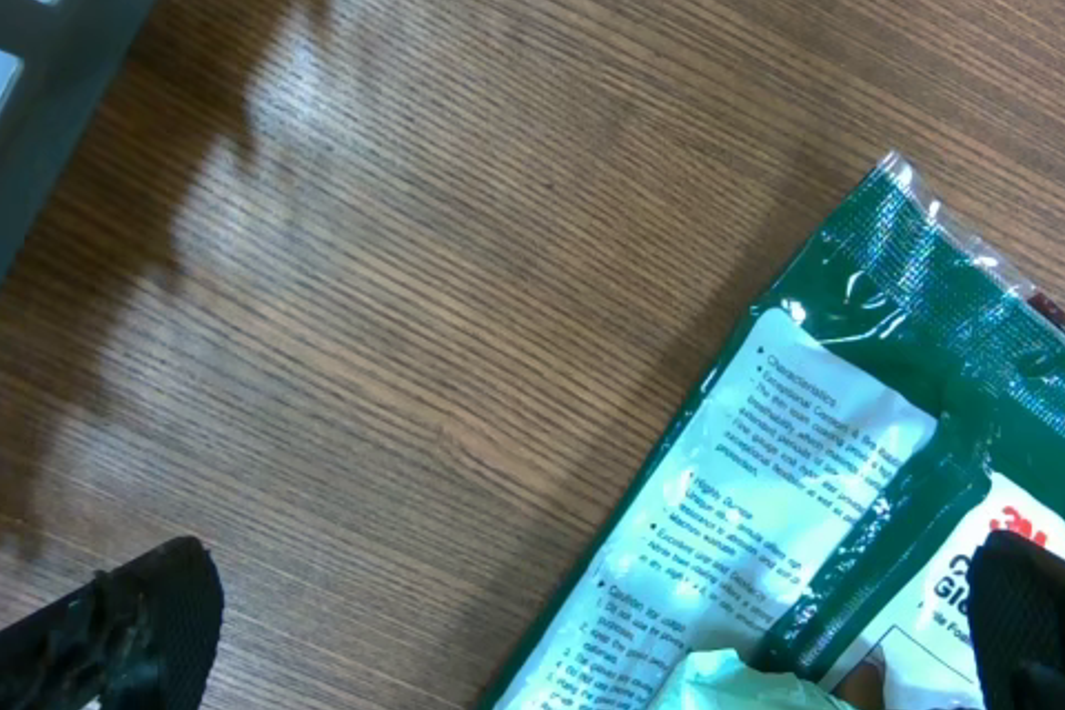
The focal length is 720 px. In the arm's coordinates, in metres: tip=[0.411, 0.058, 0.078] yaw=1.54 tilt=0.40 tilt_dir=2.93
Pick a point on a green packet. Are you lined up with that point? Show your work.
Green packet: at (910, 416)
Spot straight below the gripper: (563, 432)
Offset right in the picture ≈ 0.086 m
Offset up in the picture ≈ 0.007 m
Picture right, in the arm's axes = (cos(yaw), sin(yaw)) = (cos(1.54), sin(1.54)) = (0.031, 1.000)
Picture up, in the arm's axes = (-sin(yaw), cos(yaw)) = (-1.000, 0.031)
Move = offset right * picture right + offset up * picture up = 0.086 * (0.031, 1.000) + 0.007 * (-1.000, 0.031) = (-0.004, 0.086) m
Target = tip + move = (0.411, 0.058) + (-0.004, 0.086) = (0.407, 0.144) m
Length of the move = sqrt((-0.004)^2 + 0.086^2) = 0.086 m
Lined up (within 0.02 m)? 0.086 >= 0.02, so no
